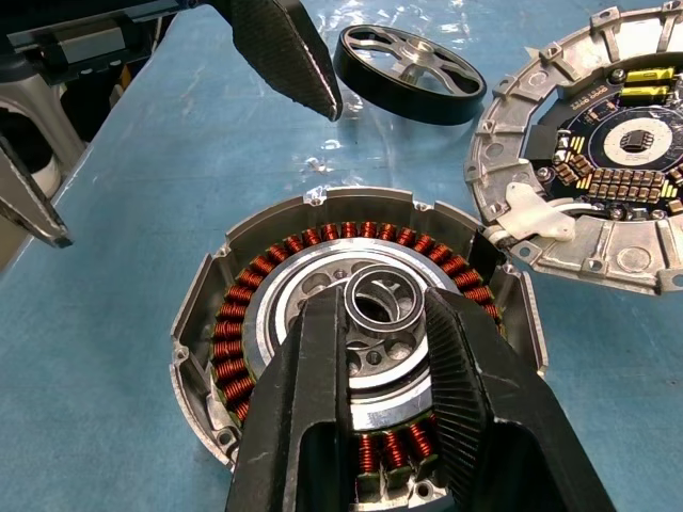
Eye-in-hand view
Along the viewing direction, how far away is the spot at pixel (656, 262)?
Approximately 3.9 inches.

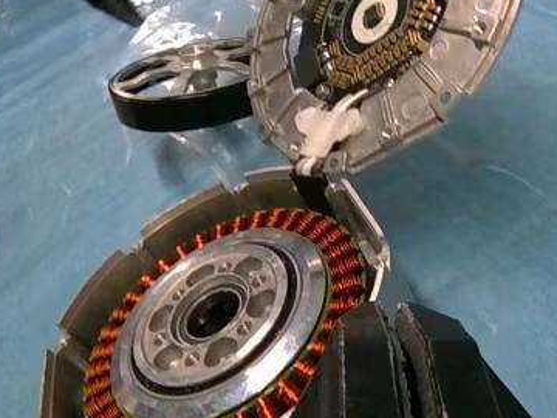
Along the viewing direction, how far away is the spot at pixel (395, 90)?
Approximately 6.1 inches.

